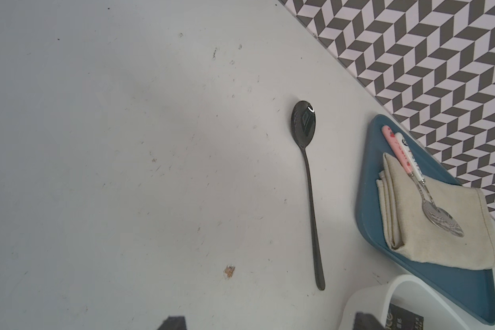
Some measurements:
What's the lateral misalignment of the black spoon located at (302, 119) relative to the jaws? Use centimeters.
6.6 cm right
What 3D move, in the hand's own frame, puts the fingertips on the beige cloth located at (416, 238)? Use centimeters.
22.0 cm right, 15.6 cm down and 21.6 cm forward
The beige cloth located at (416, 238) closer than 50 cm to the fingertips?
Yes
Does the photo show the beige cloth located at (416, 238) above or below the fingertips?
Above
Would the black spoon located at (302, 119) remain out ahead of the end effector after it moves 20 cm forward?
Yes
